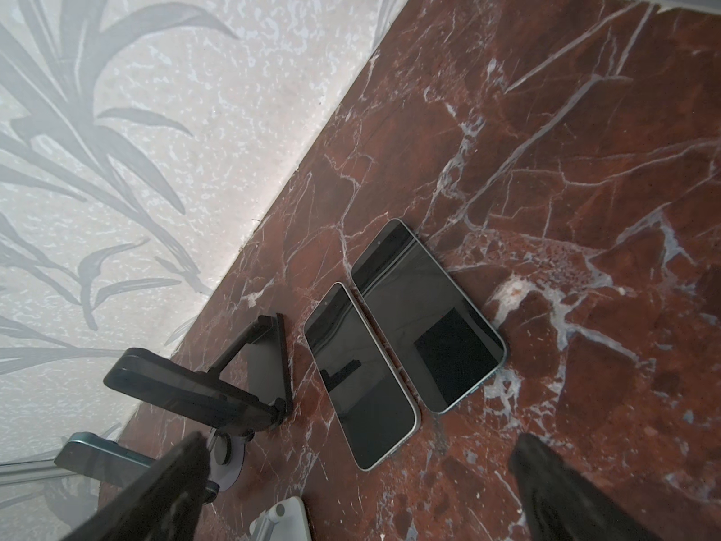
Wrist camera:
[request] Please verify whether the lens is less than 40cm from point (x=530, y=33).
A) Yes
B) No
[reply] A
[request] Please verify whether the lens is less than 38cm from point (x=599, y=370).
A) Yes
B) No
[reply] A
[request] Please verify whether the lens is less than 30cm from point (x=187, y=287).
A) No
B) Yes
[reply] A
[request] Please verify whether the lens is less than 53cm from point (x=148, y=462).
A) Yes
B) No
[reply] A
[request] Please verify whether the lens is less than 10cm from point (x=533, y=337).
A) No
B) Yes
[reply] A
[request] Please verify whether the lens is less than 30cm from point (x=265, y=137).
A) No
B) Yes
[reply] A
